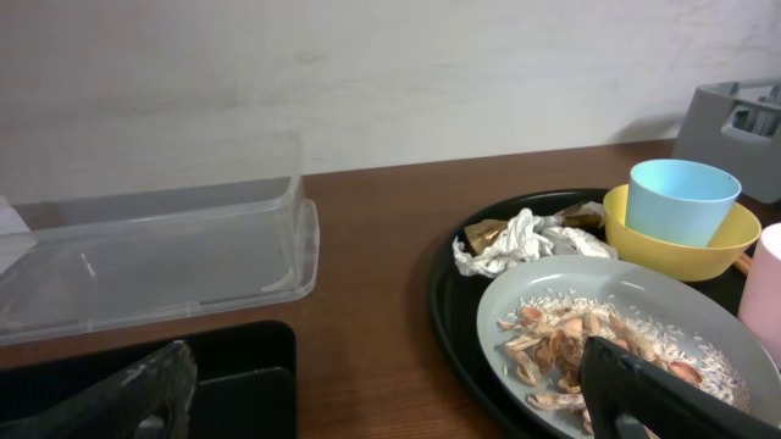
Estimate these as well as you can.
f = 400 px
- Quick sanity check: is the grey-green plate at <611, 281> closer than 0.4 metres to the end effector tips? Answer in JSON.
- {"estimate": true}
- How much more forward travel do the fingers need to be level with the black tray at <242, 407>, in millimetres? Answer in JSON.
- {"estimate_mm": 115}
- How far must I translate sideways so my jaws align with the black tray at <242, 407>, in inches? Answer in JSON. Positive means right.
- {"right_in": -4.0}
